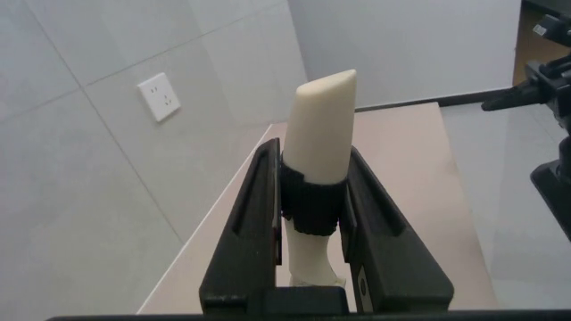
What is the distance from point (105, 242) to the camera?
0.52 metres

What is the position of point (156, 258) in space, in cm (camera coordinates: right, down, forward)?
(-27.1, 20.1, 62.4)

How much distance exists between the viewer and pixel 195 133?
29.70 inches

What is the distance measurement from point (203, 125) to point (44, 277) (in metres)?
0.47

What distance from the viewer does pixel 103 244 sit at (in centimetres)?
51.6

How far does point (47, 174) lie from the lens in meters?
0.44

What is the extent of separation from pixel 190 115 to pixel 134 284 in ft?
1.32

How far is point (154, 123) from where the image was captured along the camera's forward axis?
631 mm

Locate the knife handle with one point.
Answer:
(318, 134)

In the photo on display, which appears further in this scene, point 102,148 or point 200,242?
point 200,242

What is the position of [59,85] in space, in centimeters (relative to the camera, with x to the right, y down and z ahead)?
(-35.4, -12.5, 45.9)

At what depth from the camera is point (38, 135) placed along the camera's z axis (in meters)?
0.43

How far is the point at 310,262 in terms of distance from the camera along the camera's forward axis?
0.414ft

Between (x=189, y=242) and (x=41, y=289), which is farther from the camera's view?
(x=189, y=242)

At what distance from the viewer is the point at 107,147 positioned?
529 mm

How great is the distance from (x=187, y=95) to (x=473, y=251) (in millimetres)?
691

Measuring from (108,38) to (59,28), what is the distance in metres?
0.09
